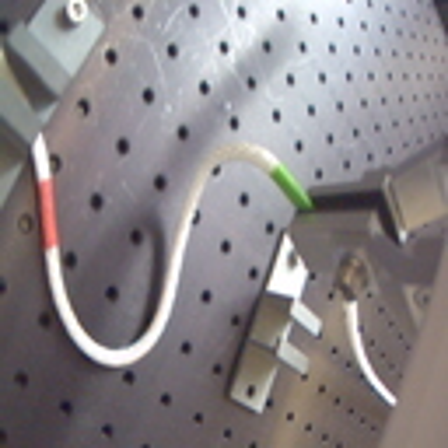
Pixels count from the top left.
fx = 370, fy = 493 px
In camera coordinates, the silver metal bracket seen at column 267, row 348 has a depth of two hundred seven millimetres.
